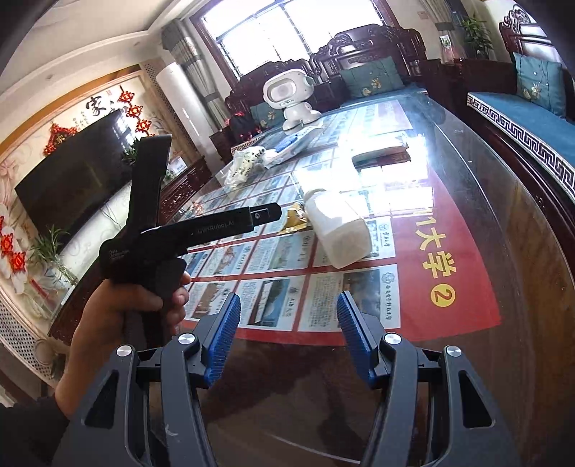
For this image, determine the depth of the spot at (x=385, y=239). A rough figure will do.
241 mm
How far is the spot at (x=329, y=156) from where the picture was taken? A rough figure will do.
515 mm
Looking from the camera, how much further away is the spot at (x=181, y=80) than the spot at (x=339, y=353)? A rough figure will do.
1734 mm
How long would a straight line from the spot at (x=277, y=411) to the spot at (x=385, y=239) be? A rough figure will do.
214 mm
Which of the two, the spot at (x=162, y=328) or the spot at (x=303, y=111), is further from the camera?
the spot at (x=303, y=111)
How far apart are the spot at (x=303, y=111) and the spot at (x=162, y=328) in real space, point to point? A rough figure will do.
1111 mm
I want to know how far the spot at (x=277, y=411) is from the camera. A rough figure will do.
148 mm
